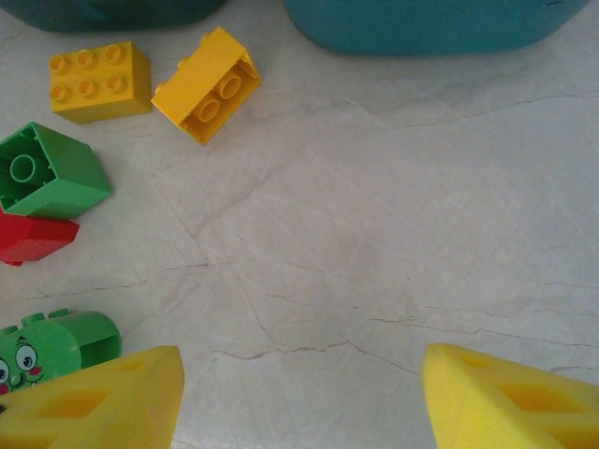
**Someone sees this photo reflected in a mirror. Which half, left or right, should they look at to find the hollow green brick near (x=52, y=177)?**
Right

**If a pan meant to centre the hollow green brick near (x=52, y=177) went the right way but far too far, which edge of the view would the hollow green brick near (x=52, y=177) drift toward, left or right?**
Right

